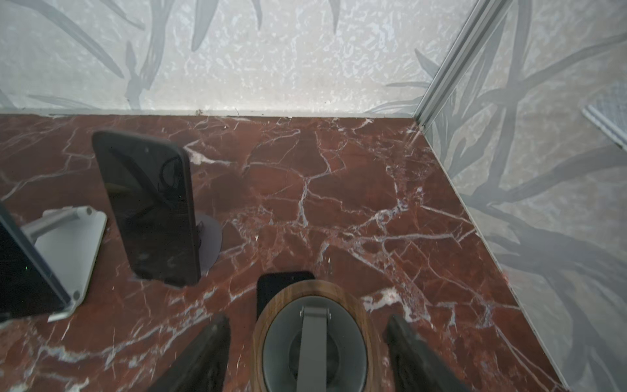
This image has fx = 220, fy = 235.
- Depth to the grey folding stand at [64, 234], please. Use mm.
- It's roughly 267 millimeters from the lens.
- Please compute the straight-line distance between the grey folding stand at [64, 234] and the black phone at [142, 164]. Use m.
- 0.204 meters or so.
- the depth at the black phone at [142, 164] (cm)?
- Close to 17.0 centimeters.
